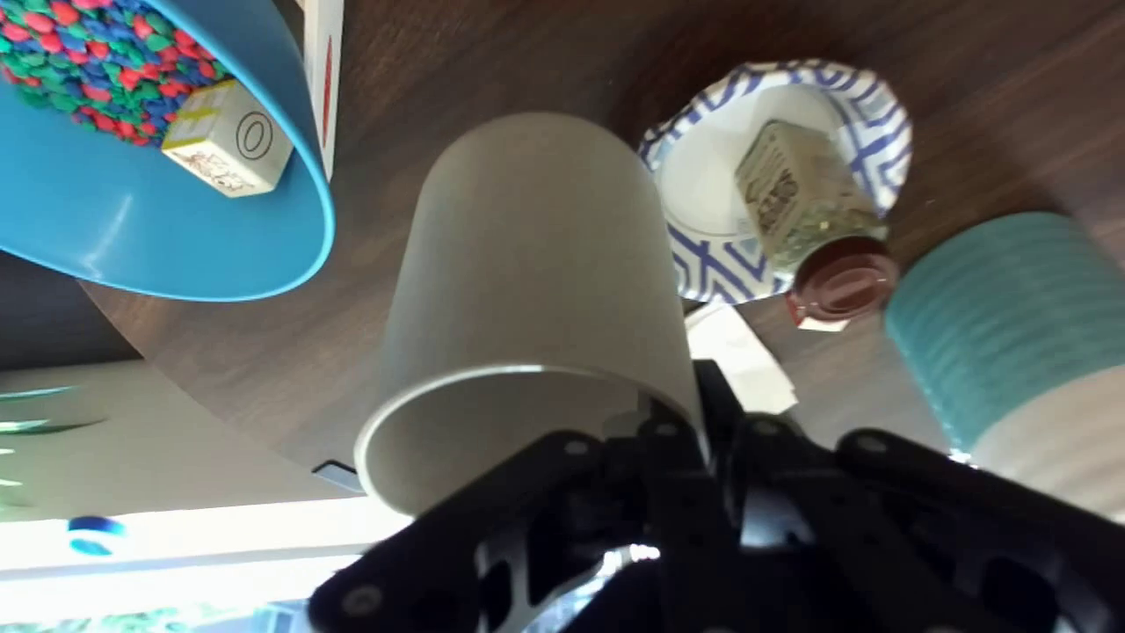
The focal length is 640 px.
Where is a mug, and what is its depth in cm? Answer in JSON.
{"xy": [536, 256], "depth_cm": 14.9}
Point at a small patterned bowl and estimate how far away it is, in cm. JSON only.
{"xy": [702, 256], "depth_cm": 39.0}
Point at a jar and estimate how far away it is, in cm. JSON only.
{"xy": [804, 202], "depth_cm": 30.0}
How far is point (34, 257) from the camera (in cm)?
26.4
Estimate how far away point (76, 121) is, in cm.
27.8
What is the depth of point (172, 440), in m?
0.911
